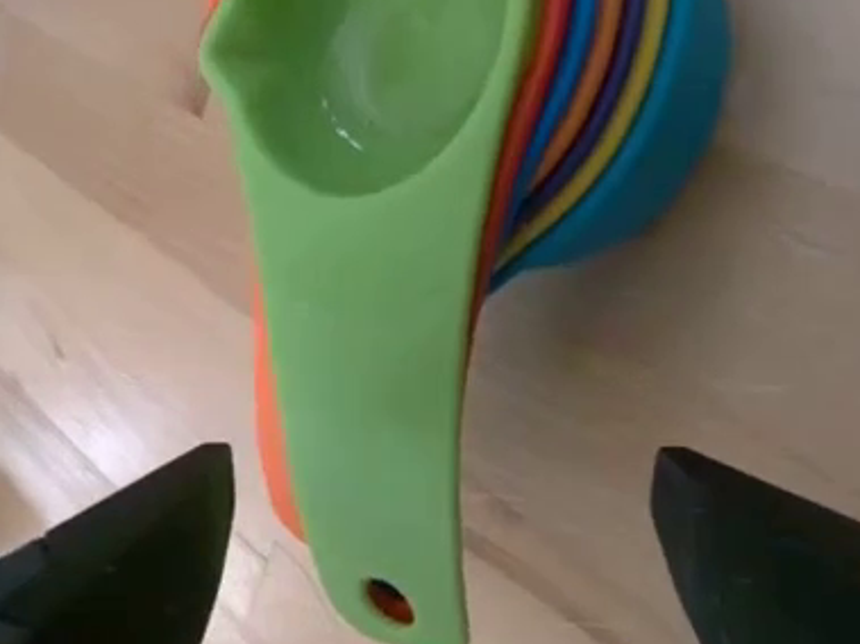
How much lateral travel brings the tool tip in line with the green cup @ (382, 209), in cm?
=> left by 1.1
In this picture, how far from the camera is the green cup @ (382, 209), in cm?
=> 10.2
camera view, up or down, to get the fingers pointed at the green cup @ (382, 209)
=> up
